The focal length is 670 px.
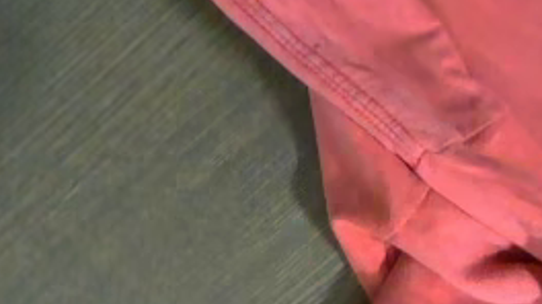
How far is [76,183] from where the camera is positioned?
30.8 centimetres

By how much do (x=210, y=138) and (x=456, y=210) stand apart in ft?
0.373

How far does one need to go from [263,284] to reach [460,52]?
13.3cm

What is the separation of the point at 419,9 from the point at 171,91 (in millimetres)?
119

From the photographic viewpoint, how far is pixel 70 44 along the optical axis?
30.7cm

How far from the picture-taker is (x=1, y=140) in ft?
1.020

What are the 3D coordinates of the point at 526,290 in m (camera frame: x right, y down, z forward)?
(0.100, 0.054, 0.258)

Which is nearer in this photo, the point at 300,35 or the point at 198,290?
the point at 300,35

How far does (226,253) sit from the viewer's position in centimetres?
30.2

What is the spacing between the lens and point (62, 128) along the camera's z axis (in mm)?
308

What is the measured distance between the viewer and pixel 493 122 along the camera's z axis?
244mm

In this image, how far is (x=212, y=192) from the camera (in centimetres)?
30.2

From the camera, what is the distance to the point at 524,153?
9.65 inches

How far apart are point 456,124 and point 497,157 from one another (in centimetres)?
2.0

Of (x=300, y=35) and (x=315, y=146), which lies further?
(x=315, y=146)

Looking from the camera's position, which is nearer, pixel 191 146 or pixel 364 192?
pixel 364 192

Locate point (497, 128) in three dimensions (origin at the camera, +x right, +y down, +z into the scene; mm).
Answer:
(85, -9, 244)

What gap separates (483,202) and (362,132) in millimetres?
52

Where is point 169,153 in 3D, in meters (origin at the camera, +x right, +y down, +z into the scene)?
(-0.045, 0.000, 0.303)

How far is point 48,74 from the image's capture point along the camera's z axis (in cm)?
30.8
